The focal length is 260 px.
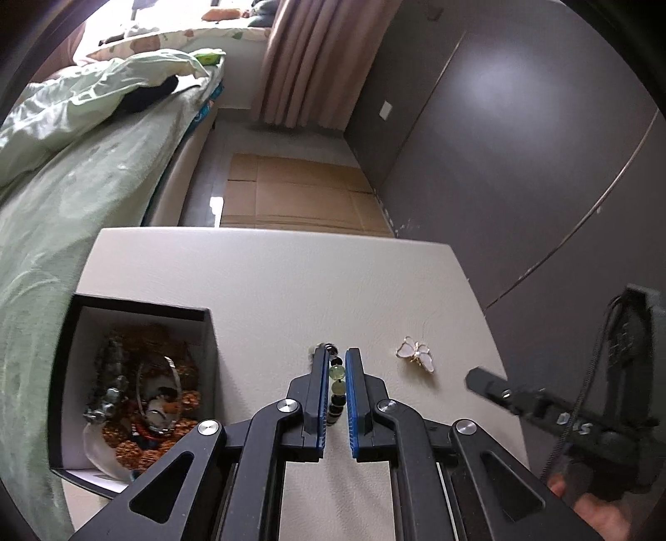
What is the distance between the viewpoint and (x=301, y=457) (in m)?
0.063

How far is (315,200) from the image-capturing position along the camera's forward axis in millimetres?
1003

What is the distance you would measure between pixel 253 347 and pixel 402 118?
1113 mm

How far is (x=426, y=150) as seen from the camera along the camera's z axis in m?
0.800

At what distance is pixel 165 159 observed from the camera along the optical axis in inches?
15.98

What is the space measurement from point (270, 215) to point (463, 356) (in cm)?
81.9

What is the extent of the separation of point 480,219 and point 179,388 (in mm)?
755

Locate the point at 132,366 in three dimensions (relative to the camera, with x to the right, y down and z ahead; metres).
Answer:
(-0.126, 0.048, 0.118)

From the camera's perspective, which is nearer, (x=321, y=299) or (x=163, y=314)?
(x=163, y=314)

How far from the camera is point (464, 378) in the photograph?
8.65 inches

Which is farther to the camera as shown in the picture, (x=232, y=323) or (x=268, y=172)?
(x=268, y=172)

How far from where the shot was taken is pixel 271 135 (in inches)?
48.64

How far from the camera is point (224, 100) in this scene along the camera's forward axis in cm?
110.0

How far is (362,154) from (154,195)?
1121 mm

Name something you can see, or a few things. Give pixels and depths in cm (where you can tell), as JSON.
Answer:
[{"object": "green cover", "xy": [84, 174]}, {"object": "open black box", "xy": [137, 388], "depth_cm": 11.9}, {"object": "dark grey wall", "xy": [520, 146], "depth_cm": 45.2}, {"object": "white butterfly brooch", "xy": [416, 353], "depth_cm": 21.3}, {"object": "white table", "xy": [271, 284], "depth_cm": 21.7}]

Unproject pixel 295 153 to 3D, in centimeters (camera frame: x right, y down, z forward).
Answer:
(-20.3, -70.1, 118.4)

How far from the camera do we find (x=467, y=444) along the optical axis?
52 millimetres

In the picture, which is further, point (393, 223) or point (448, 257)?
point (393, 223)
